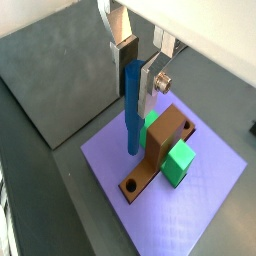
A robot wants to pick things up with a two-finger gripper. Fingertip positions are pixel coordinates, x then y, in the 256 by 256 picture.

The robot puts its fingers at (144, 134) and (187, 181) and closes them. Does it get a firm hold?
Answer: Yes

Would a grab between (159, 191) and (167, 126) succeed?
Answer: No

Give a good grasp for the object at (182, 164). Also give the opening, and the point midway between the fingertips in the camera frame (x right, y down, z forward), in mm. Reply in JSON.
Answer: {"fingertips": [[140, 144], [188, 135]], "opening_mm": 83, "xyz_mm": [66, 13, 263]}

